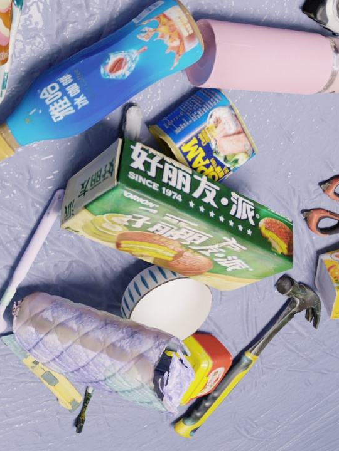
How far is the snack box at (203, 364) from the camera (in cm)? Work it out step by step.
Opposite edges: (201, 332), (201, 397)
Actual size ≈ 9.4 cm
Apparent size = 397 − 332 = 65 px
Focal length ≈ 580 px
Distance = focal length × actual size / apparent size = 580 × 9.4 / 65 = 83.9 cm
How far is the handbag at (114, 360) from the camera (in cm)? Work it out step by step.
Opposite edges: (12, 315), (193, 380)
Actual size ≈ 21.8 cm
Apparent size = √((193 − 12)² + (380 − 315)²) = 192 px
Distance = focal length × actual size / apparent size = 580 × 21.8 / 192 = 65.9 cm
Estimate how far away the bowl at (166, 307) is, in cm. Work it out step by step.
Opposite edges: (126, 286), (206, 317)
Actual size ≈ 10.9 cm
Apparent size = √((206 − 126)² + (317 − 286)²) = 86 px
Distance = focal length × actual size / apparent size = 580 × 10.9 / 86 = 73.5 cm
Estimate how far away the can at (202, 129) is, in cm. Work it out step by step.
Opposite edges: (180, 103), (233, 172)
Actual size ≈ 9.5 cm
Apparent size = √((233 − 180)² + (172 − 103)²) = 87 px
Distance = focal length × actual size / apparent size = 580 × 9.5 / 87 = 63.3 cm
